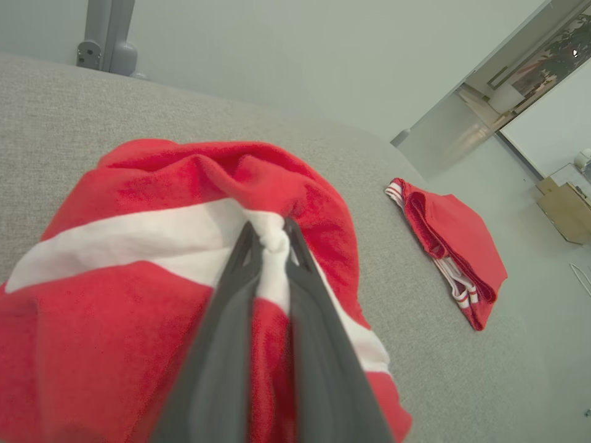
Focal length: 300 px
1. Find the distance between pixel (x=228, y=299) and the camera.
around 2.8 inches
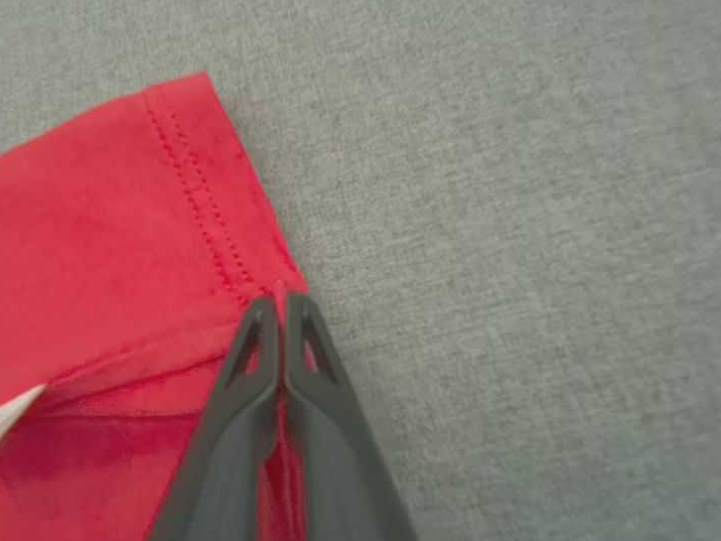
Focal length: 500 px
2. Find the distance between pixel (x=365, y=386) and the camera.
around 4.3 inches
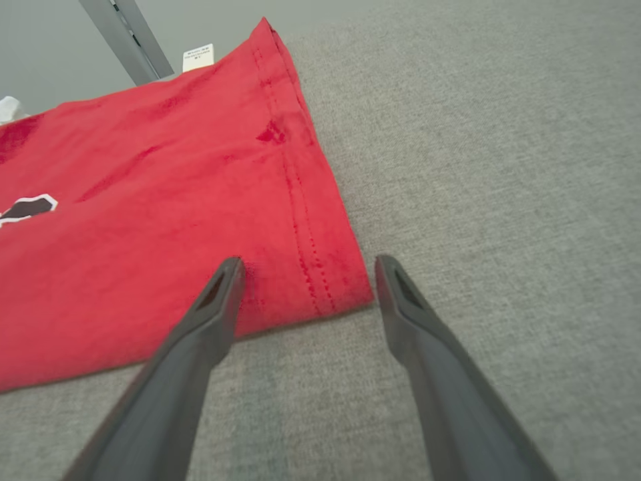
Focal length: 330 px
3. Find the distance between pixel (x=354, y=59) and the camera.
around 8.3 inches
